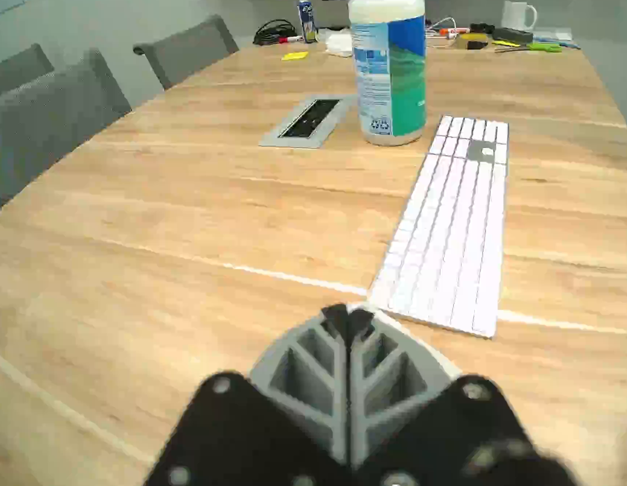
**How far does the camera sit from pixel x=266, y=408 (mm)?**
73

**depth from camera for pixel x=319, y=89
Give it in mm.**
803

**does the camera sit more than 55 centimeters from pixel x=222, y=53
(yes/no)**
yes

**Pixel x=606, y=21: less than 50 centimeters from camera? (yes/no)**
no

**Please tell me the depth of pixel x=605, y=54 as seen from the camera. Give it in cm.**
101

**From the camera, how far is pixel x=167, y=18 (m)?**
1.59

